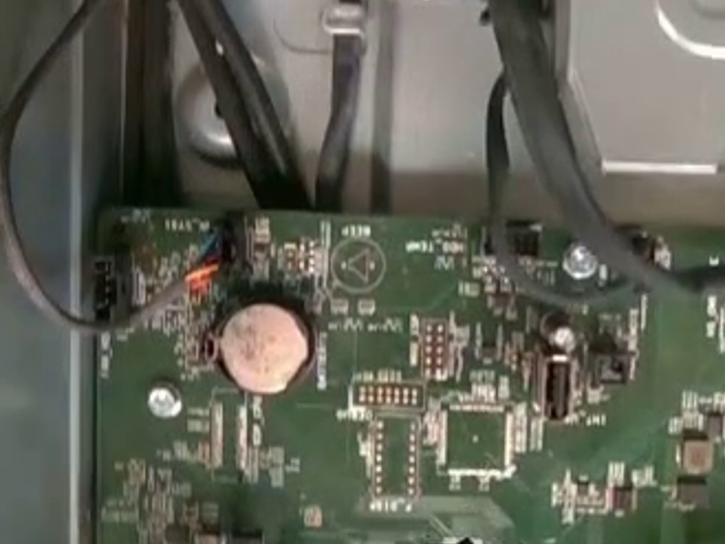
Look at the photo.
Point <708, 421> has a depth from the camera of 199 millimeters.
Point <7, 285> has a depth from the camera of 173 millimeters.
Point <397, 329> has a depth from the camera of 204 millimeters.
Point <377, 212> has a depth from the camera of 216 millimeters.
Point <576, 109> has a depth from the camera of 118 millimeters.
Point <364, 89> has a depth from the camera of 215 millimeters.
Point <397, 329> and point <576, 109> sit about 96 millimeters from each other.
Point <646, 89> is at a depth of 114 millimeters.
